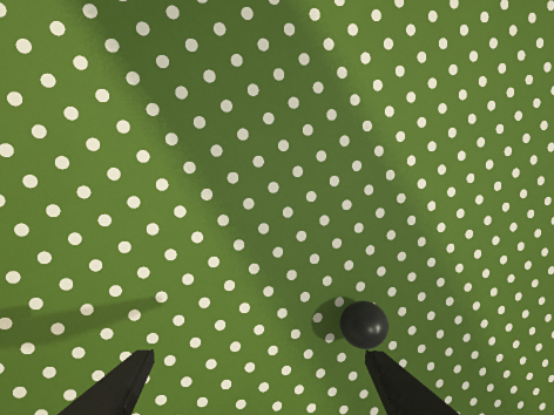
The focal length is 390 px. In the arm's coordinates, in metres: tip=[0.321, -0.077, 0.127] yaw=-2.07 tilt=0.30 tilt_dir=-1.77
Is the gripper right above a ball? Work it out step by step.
Ball: at (364, 325)
Going straight down, the gripper lands at: (218, 286)
Offset right in the image ≈ 0.076 m
Offset up in the image ≈ -0.021 m
Image right, in the arm's axes = (cos(yaw), sin(yaw)) = (cos(-2.07), sin(-2.07)) = (-0.479, -0.878)
Image up, in the arm's axes = (-sin(yaw), cos(yaw)) = (0.878, -0.479)
Move = offset right * image right + offset up * image up = 0.076 * (-0.479, -0.878) + (-0.021) * (0.878, -0.479) = (-0.055, -0.057) m
Goal = tip + move = (0.321, -0.077) + (-0.055, -0.057) = (0.266, -0.134) m
Distance to move = sqrt((-0.055)^2 + (-0.057)^2) = 0.079 m
Lined up (within 0.02 m)? 0.079 >= 0.02, so no
